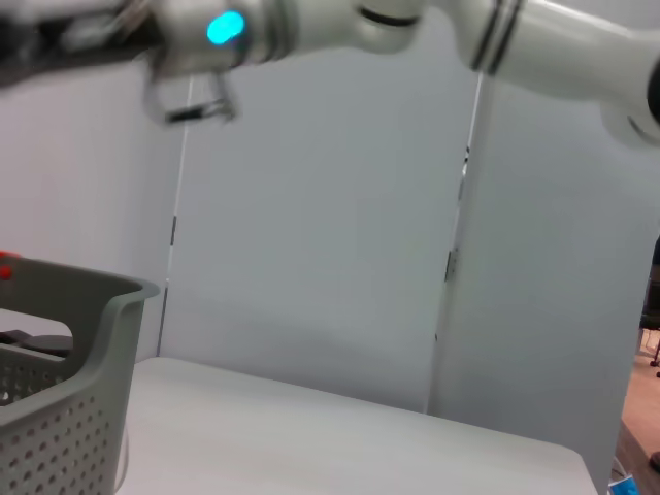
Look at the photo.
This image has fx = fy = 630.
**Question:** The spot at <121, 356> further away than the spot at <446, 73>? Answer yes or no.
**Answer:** No

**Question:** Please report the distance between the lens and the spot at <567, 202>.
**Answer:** I'd estimate 33.4 in.

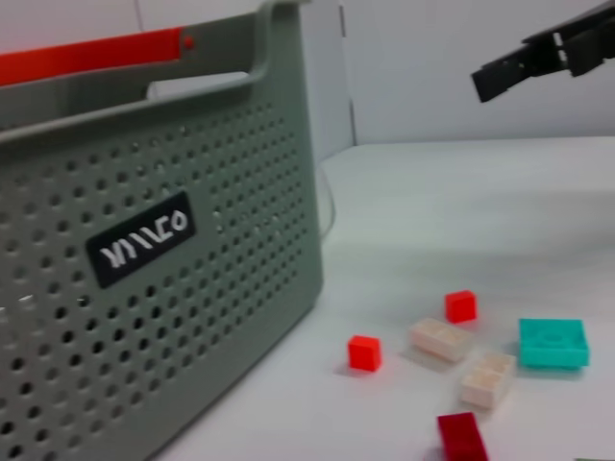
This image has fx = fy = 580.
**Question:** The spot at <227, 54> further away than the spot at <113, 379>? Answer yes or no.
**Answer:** Yes

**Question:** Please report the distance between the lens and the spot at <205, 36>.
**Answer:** I'd estimate 16.7 in.

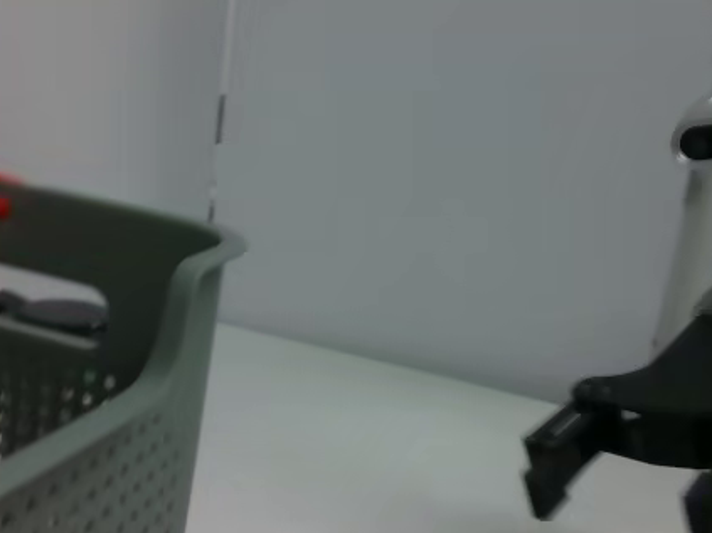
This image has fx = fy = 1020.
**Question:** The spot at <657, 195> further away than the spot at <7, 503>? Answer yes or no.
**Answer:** Yes

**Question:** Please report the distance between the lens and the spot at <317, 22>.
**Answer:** I'd estimate 34.5 in.

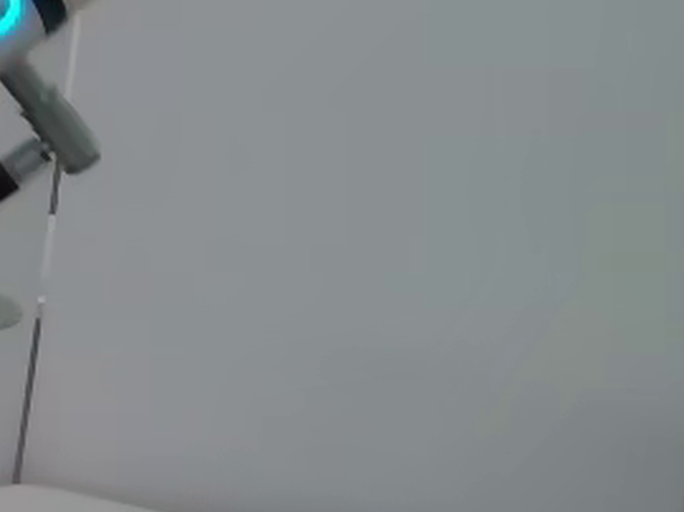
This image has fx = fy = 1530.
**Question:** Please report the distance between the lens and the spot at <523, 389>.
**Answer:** I'd estimate 34.8 in.

